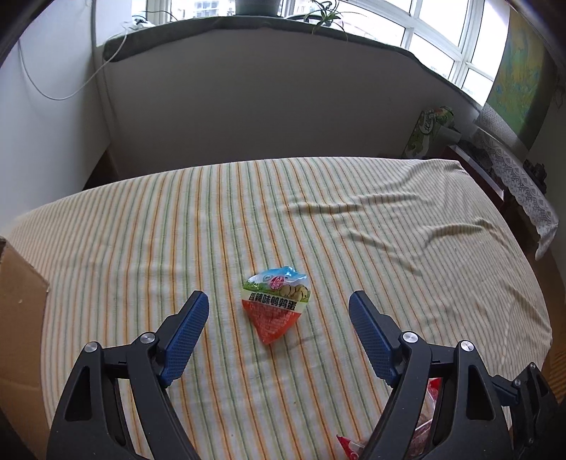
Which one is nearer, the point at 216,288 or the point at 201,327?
the point at 201,327

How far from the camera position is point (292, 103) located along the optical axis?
21.45 inches

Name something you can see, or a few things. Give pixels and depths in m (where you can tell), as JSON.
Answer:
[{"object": "cardboard box", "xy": [19, 318]}, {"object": "striped bed sheet", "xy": [177, 229], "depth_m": 0.159}, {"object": "triangular packet", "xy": [275, 304], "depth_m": 0.118}]

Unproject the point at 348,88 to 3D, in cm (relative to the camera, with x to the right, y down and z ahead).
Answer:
(21.3, -44.8, 53.0)

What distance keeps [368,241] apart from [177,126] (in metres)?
0.590

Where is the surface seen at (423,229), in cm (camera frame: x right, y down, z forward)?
(15.2, -0.6, 19.3)

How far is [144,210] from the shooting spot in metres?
0.165

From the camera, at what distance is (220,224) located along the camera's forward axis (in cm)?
16.7

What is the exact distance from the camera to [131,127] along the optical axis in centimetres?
46.7

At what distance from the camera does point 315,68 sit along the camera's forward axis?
466 millimetres

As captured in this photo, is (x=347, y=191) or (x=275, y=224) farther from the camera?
(x=347, y=191)

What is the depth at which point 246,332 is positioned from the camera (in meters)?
0.122

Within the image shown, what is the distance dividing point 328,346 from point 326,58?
0.652 metres

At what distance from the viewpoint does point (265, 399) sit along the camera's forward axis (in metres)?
0.098

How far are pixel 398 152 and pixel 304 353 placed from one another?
3.088 feet

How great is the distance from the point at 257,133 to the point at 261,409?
650mm

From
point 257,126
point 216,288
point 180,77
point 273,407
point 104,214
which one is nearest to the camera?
point 273,407

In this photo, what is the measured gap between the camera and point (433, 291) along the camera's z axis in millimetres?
152
